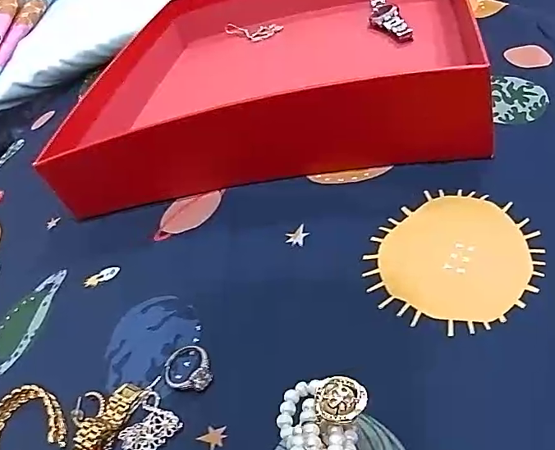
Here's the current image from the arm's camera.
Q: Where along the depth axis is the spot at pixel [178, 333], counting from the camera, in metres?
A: about 0.211 m
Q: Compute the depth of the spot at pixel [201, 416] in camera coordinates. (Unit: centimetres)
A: about 17.9 cm
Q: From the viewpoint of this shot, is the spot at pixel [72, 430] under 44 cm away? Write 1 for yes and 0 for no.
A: 1
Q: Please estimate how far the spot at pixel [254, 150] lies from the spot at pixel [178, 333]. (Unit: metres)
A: about 0.093 m
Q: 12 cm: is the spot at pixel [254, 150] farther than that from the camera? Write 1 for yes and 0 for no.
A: 1
